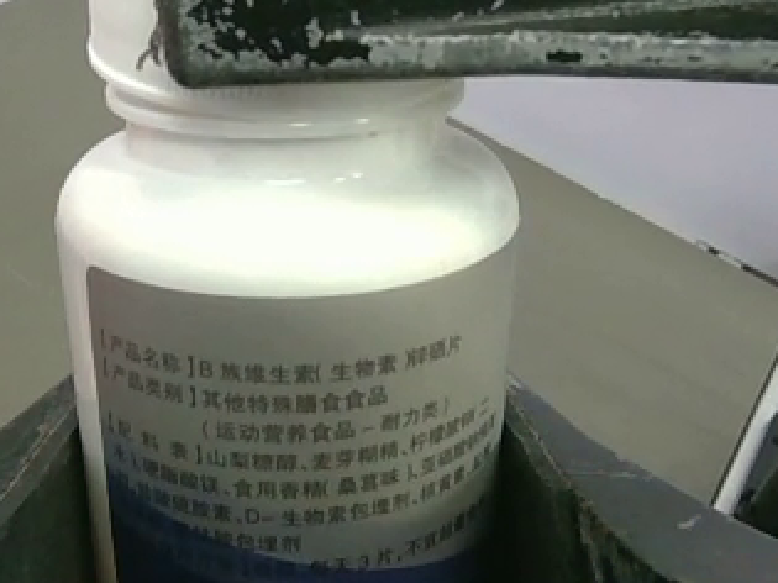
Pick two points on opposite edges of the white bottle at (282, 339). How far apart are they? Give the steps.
True span ≈ 4.6 cm
Edges: (69, 323), (505, 357)
Apparent span = √((505 − 69)² + (357 − 323)²) = 437 px
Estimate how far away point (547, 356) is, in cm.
66.1
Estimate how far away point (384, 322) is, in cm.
8.8
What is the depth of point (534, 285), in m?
0.71
